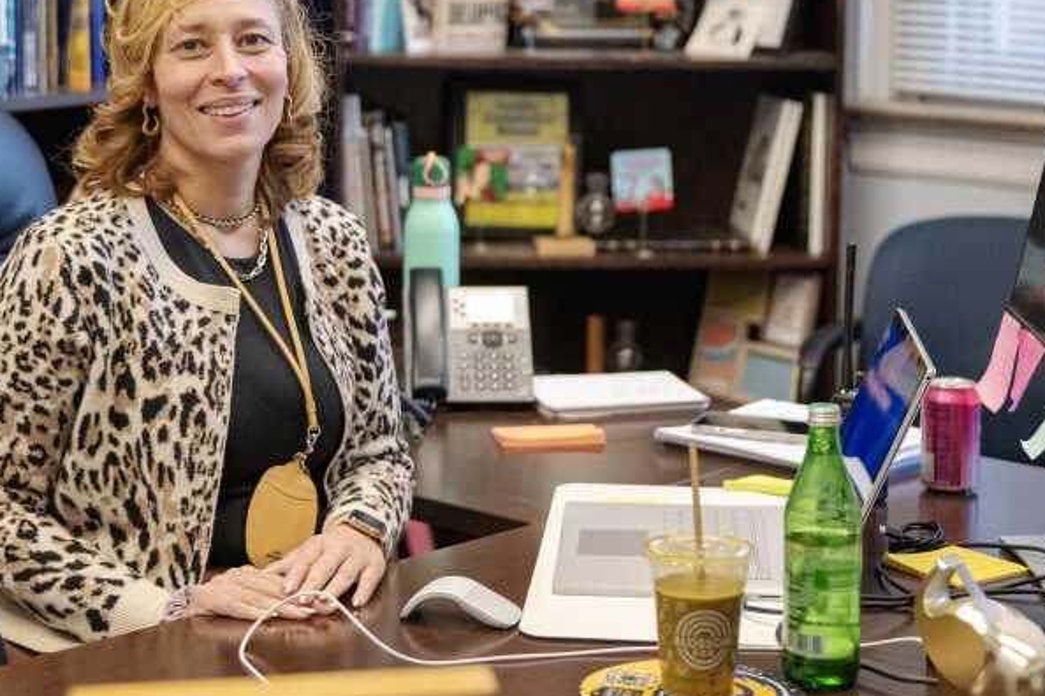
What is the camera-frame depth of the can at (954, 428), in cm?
285.2
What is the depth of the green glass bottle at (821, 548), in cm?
218.7
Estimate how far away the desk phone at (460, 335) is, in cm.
329.9
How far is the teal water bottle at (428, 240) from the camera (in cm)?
347.5
